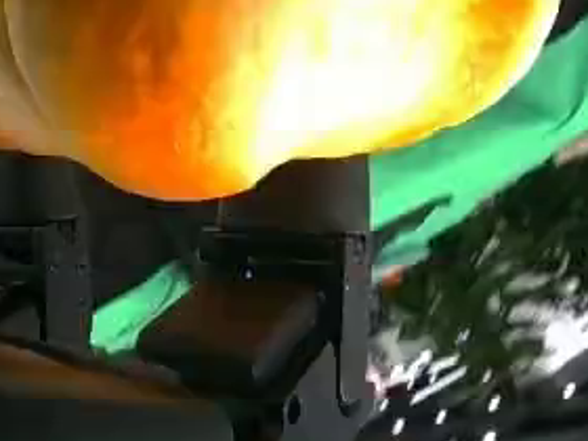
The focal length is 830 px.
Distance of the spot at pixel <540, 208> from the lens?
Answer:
413.0 cm.
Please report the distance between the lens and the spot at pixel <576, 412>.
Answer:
494.1 cm.
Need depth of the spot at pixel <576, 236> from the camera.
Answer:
408.7 cm.
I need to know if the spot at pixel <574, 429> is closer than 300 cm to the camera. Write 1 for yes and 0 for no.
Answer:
0
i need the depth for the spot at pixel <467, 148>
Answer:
98.1 cm.
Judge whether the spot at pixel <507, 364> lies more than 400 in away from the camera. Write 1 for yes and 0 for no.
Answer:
0
